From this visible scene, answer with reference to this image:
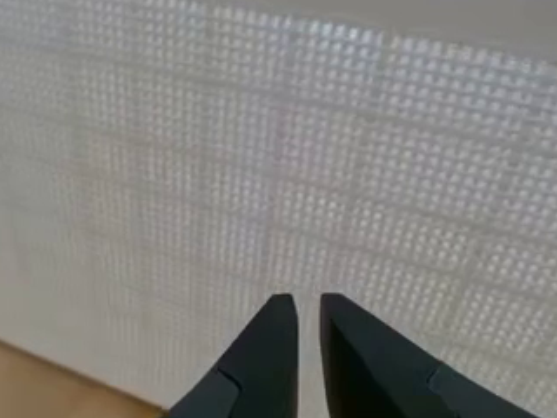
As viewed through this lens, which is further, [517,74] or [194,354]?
[194,354]

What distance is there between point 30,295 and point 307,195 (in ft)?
0.492

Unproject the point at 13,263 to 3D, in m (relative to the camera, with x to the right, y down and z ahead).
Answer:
(-0.121, 0.025, 0.249)

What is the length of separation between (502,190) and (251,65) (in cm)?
8.2

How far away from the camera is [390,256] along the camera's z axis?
0.187 metres

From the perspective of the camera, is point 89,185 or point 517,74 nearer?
point 517,74

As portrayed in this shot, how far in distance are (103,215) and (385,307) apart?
0.366ft

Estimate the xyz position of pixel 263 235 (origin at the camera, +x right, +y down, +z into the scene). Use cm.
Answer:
(-0.6, 0.9, 19.9)

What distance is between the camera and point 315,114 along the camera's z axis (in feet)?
0.562

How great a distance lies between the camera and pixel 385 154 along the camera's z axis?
171 mm

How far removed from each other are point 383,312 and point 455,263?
0.032 m

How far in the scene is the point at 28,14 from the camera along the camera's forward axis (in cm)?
18.5

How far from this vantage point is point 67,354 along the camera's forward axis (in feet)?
0.890

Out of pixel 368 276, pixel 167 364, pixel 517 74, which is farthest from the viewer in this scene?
pixel 167 364

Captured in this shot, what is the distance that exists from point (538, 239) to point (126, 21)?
0.142m

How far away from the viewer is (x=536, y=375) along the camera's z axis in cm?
19.2

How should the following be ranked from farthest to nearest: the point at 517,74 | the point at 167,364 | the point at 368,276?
the point at 167,364 > the point at 368,276 > the point at 517,74

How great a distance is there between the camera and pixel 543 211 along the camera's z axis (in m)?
0.164

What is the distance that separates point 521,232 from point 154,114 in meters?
0.121

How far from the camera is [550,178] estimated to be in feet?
0.523

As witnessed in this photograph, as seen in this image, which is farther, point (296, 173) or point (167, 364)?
point (167, 364)

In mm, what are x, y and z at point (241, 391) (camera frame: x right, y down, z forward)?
(-5, 22, 68)

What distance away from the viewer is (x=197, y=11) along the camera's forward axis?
0.547 feet
